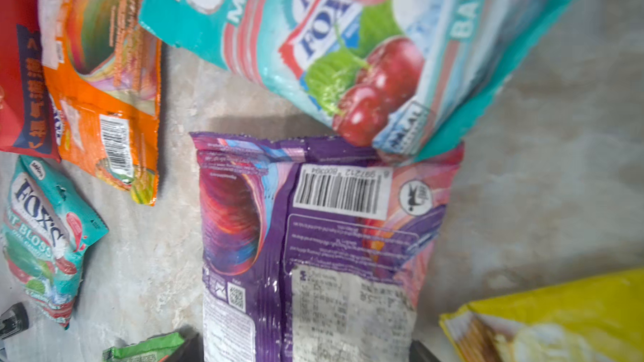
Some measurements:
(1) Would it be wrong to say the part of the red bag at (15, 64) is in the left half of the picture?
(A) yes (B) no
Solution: (B)
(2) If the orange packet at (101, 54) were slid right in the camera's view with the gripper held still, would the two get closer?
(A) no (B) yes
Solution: (B)
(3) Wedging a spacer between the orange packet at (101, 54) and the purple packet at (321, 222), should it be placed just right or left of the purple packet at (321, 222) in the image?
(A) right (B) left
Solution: (B)
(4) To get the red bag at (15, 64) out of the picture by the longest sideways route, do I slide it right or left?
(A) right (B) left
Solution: (A)
